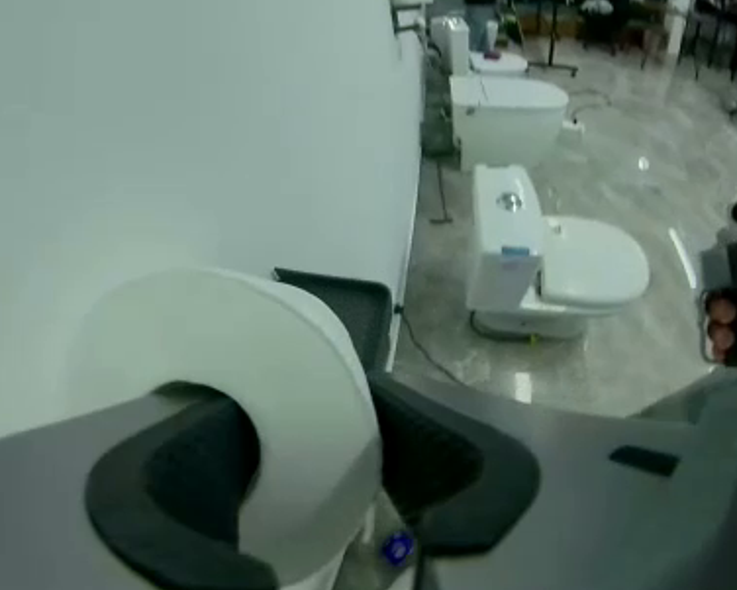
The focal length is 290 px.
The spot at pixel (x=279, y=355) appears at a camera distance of 7 cm.
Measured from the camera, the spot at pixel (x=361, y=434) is 8 cm away.
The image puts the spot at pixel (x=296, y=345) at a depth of 7 cm.
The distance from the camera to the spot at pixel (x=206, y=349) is 7 cm.
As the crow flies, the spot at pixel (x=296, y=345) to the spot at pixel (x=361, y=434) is 3 cm.
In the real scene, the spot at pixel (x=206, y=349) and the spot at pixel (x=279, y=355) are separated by 2 cm, point to point.
